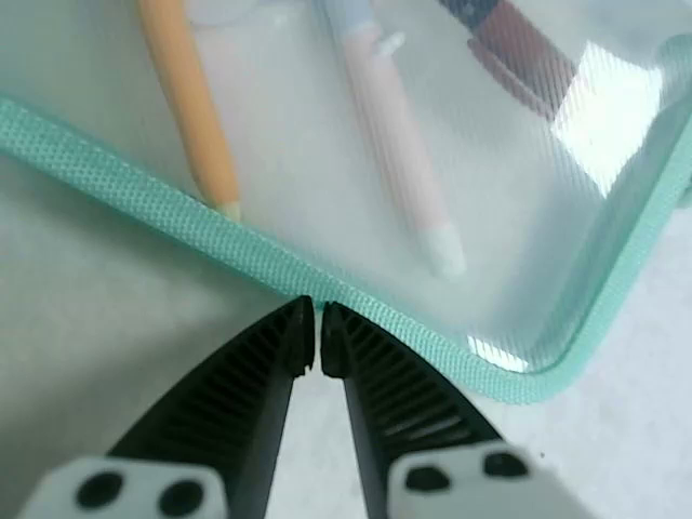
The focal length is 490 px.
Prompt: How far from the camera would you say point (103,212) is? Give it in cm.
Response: Roughly 14.3 centimeters.

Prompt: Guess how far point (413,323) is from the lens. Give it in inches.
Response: Maybe 6.4 inches.

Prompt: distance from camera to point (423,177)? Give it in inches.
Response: I'd say 6.7 inches.

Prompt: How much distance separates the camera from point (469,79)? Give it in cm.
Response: Approximately 17.7 centimeters.

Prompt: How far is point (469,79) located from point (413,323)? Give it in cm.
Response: Roughly 9.1 centimeters in a straight line.

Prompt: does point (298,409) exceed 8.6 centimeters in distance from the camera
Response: Yes.

